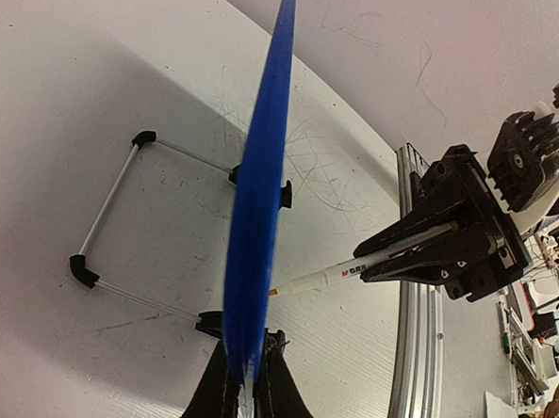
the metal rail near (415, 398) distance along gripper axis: 9 cm.
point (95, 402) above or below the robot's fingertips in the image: Below.
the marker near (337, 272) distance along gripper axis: 7 cm.
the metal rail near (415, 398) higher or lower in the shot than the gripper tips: Lower.
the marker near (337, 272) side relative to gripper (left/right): Right.
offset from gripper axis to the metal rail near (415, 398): Right 20 cm; down 27 cm.
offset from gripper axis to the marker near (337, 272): Right 5 cm; down 3 cm.
